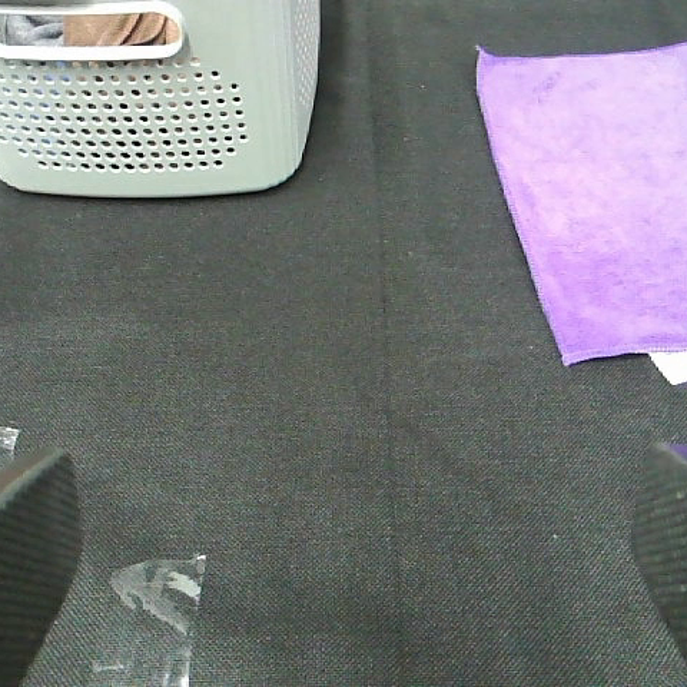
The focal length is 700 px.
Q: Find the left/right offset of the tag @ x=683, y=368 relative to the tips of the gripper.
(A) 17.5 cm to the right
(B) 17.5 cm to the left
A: A
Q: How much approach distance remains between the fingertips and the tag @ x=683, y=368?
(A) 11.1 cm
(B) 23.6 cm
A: B
